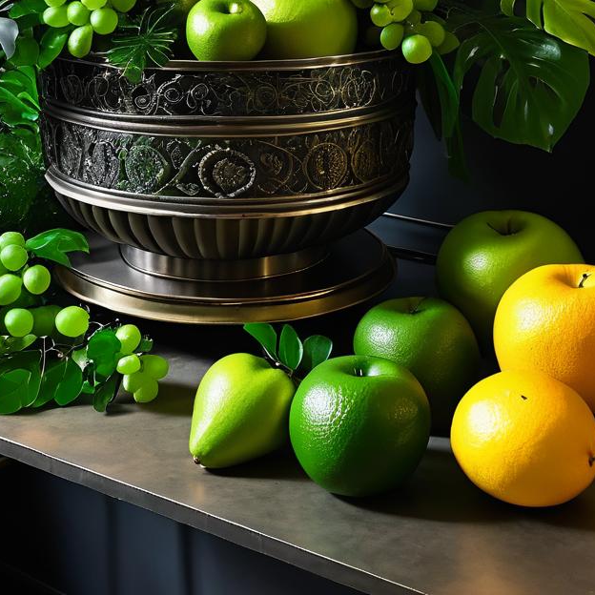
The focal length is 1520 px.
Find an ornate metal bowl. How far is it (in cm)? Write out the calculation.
Pixel: (228, 156)
Endpoints: (46, 162), (409, 151)
Apparent span = √((409 - 46)² + (162 - 151)²) = 363 px
True span ≈ 21.2 cm
Depth = focal length × true span / apparent span = 1520 × 21.2 / 363 = 88.8 cm
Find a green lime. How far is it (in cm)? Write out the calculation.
Pixel: (424, 348)
Endpoints: (380, 303), (466, 391)
Apparent span = √((466 - 380)² + (391 - 303)²) = 123 px
True span ≈ 6.9 cm
Depth = focal length × true span / apparent span = 1520 × 6.9 / 123 = 85.3 cm
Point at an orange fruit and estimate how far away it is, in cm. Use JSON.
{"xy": [581, 332], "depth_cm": 82.7}
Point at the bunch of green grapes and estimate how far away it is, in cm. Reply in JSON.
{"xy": [393, 10], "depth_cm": 89.0}
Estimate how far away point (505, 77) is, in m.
0.98
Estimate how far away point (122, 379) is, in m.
0.90
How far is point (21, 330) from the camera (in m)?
0.90
